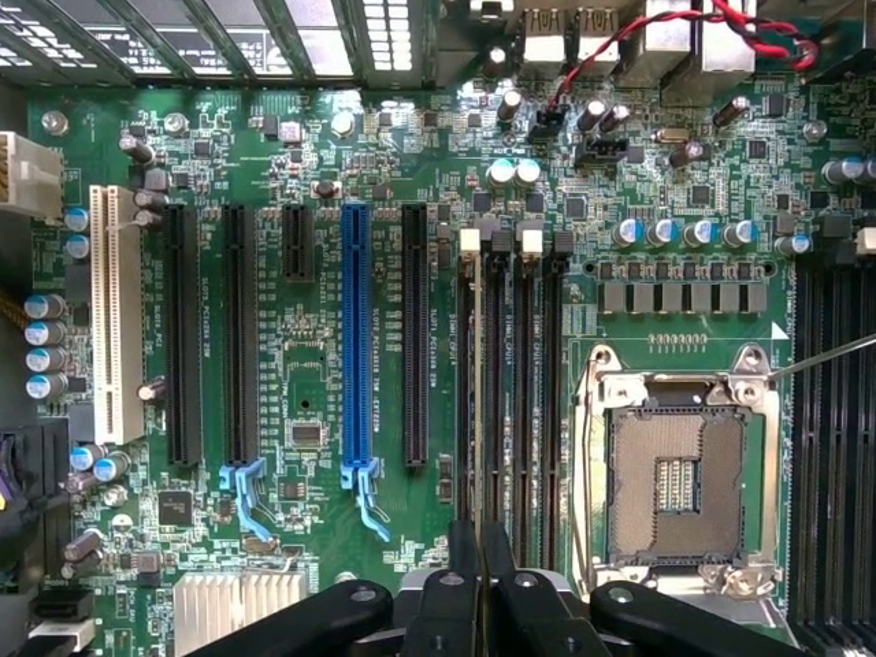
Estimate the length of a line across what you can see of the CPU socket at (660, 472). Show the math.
Actual span ≈ 7.8 cm
Opposite edges: (573, 473), (778, 472)
Span in pixels = √((778 − 573)² + (473 − 472)²) = 205 px
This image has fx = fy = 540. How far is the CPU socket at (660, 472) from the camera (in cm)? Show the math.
Depth = focal length × actual span / span in pixels = 540 × 7.8 / 205 = 20.5 cm
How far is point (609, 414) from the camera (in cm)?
19.7
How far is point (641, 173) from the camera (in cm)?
19.6
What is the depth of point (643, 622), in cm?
9.6
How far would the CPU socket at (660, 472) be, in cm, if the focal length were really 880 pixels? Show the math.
Depth = focal length × actual span / span in pixels = 880 × 7.8 / 205 = 33.5 cm
